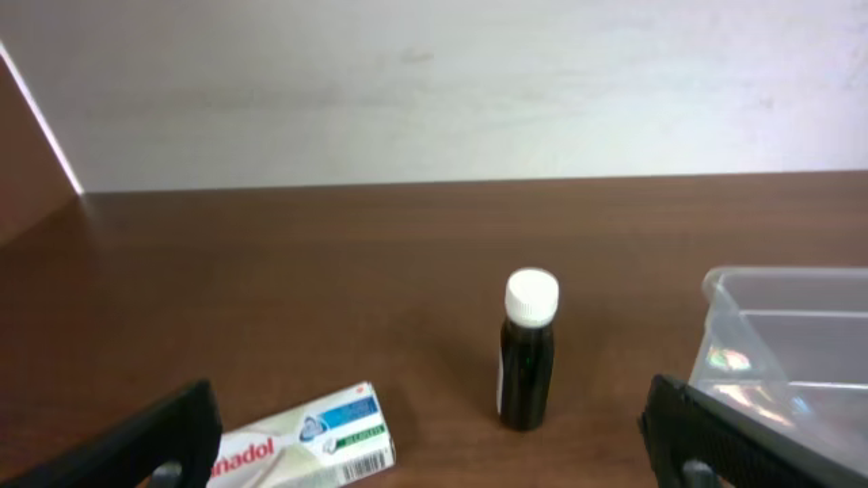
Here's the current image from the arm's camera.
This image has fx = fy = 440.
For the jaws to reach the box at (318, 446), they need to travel 0.070 m left, 0.154 m down and 0.113 m forward.
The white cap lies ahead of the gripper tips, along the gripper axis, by 0.149 m.
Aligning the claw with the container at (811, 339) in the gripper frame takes 0.259 m right and 0.118 m down.
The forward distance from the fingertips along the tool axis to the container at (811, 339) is 0.170 m.
